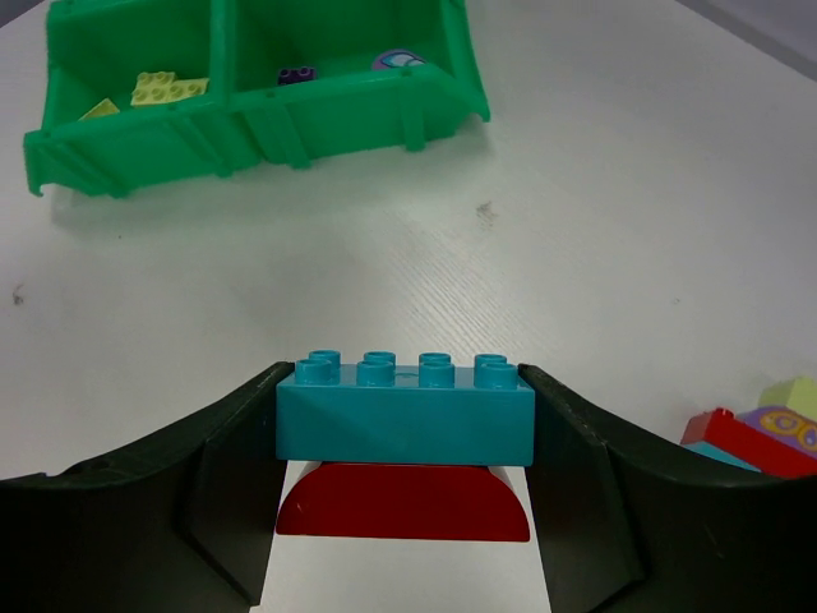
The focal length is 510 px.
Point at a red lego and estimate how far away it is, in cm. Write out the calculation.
Location: (370, 501)
Edges: (287, 498), (520, 504)
Apparent size = sqrt((520 - 287)^2 + (504 - 498)^2) = 233 px
Real size ≈ 5.7 cm
Depth = focal length * real size / apparent size = 510 * 5.7 / 233 = 12.5 cm
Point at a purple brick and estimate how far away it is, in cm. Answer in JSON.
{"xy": [779, 422], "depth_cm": 26.6}
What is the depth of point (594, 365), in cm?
31.7
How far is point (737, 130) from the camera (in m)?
0.367
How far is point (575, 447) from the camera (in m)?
0.092
